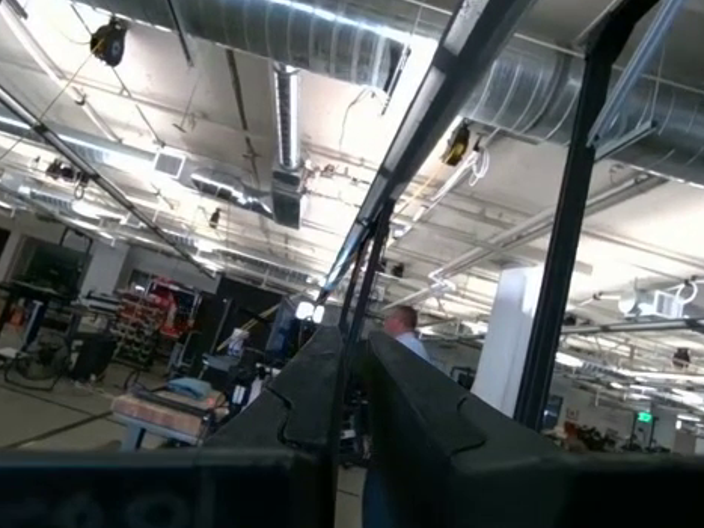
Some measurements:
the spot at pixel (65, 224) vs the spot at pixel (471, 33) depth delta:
11.5 feet
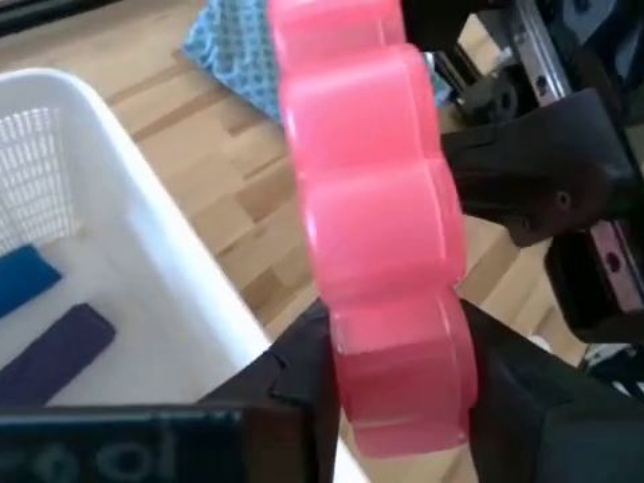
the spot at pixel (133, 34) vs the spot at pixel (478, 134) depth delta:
1.2 feet
